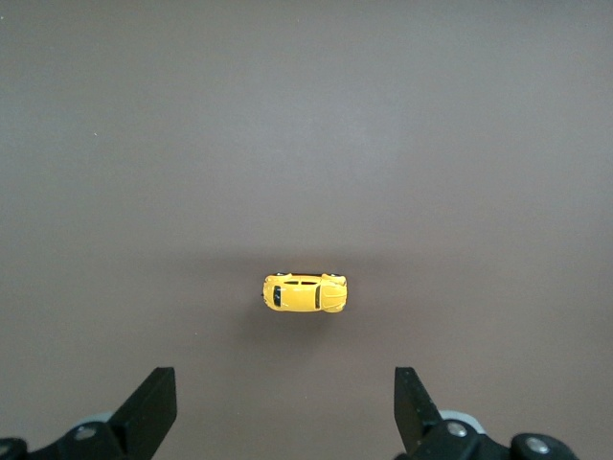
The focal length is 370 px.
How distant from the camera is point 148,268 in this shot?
1.591 feet

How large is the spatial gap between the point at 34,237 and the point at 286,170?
34.1 cm

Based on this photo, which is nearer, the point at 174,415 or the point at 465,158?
the point at 174,415

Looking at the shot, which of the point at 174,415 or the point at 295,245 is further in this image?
the point at 295,245

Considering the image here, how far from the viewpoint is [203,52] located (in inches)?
17.73

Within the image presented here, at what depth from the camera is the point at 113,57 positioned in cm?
45.2

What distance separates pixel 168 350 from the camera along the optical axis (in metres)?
0.498

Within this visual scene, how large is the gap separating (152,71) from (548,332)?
611 mm

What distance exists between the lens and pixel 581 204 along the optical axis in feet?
1.545

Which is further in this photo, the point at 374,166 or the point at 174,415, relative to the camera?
the point at 374,166

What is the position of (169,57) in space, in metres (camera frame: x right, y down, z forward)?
(-0.172, -0.217, 0.451)

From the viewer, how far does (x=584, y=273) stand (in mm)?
482

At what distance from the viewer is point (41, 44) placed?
1.476 ft

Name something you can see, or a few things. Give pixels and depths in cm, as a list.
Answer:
- car (305,293): 44.6 cm

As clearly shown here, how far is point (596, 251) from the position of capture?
1.569 ft

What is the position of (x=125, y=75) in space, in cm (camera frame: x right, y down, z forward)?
(-22.7, -19.6, 45.4)

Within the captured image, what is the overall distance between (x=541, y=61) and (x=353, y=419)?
51.9 centimetres

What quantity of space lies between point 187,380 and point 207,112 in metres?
0.355
